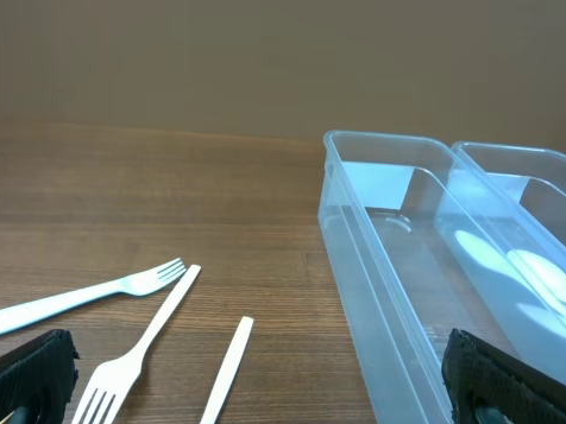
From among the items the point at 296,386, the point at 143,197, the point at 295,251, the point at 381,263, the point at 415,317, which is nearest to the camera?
the point at 415,317

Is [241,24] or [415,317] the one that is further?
[241,24]

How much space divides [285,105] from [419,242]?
0.296m

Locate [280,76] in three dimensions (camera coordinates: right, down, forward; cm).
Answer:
(-0.5, -20.0, 56.9)

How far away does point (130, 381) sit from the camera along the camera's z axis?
23.6 centimetres

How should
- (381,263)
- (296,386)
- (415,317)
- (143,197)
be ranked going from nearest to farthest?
(415,317) → (381,263) → (296,386) → (143,197)

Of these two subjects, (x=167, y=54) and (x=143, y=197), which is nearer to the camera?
(x=143, y=197)

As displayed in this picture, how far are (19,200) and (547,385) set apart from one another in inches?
18.50

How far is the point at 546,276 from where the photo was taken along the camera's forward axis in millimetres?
285

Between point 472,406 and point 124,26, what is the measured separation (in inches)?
22.77

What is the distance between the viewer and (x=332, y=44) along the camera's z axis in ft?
1.809

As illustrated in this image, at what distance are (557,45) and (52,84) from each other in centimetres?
74.0

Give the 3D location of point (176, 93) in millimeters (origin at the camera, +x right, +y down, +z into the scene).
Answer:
(-160, -178, 569)

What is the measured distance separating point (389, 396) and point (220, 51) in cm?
48.2

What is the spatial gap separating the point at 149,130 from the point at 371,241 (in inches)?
17.63

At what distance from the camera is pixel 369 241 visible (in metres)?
0.264

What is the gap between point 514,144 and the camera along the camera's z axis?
0.672 meters

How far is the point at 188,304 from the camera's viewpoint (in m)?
0.315

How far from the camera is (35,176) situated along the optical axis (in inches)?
17.33

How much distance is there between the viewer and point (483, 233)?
36.2cm

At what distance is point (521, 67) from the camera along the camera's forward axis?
0.596m

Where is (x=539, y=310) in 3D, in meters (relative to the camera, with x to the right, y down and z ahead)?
(0.189, 0.073, 0.293)

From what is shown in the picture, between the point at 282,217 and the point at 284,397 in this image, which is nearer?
the point at 284,397
